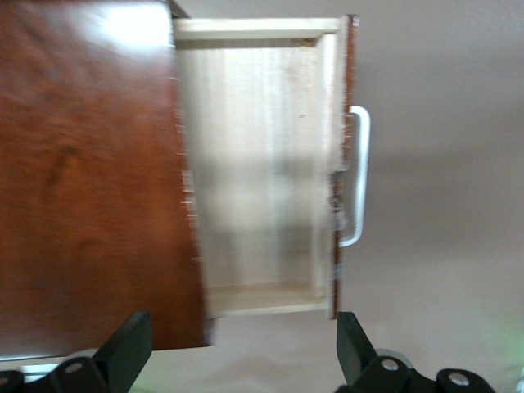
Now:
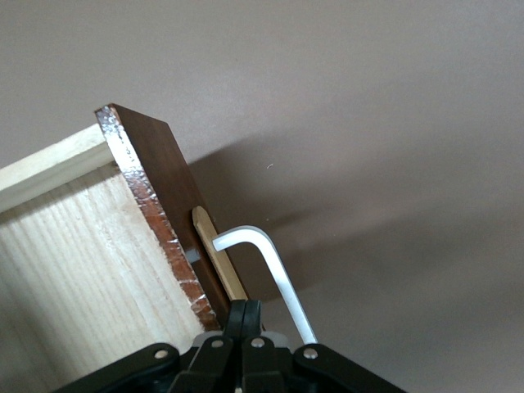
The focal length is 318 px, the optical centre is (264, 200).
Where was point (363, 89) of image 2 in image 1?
[410, 47]
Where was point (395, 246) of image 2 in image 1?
[388, 158]
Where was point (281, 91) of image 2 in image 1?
[360, 27]
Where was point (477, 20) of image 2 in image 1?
[495, 28]
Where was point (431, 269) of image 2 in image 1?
[403, 180]
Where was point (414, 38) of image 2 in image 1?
[455, 24]
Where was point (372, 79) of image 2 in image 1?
[419, 42]
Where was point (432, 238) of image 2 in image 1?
[411, 160]
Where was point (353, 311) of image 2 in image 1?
[346, 192]
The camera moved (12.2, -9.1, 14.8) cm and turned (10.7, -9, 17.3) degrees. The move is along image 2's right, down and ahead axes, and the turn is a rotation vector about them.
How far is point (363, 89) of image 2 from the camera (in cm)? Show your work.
Same point in image 1: (410, 47)
Lens distortion: small
Corrected for the turn = (410, 47) rotated by (-10.7, 9, -17.3) degrees = (415, 64)
Disparity in x = 415 - 363 = 52 px
Pixels from centre = 415 - 264 = 151 px
Depth = (focal length * move right - pixels from centre * move ahead) / disparity = (318 * 12.2 - 151 * 14.8) / 52 = (3879.6 - 2234.8) / 52 = 1644.8 / 52 = 31.6 cm
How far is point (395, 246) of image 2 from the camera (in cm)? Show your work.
Same point in image 1: (388, 158)
Lens distortion: small
Corrected for the turn = (388, 158) rotated by (-10.7, 9, -17.3) degrees = (435, 171)
Disparity in y = 171 - 246 = -75 px
Pixels from centre = 171 - 200 = -29 px
Depth = (focal length * move down - pixels from centre * move ahead) / disparity = (318 * (-9.1) - (-29) * 14.8) / (-75) = (-2893.8 - (-429.2)) / (-75) = -2464.6 / (-75) = 32.9 cm
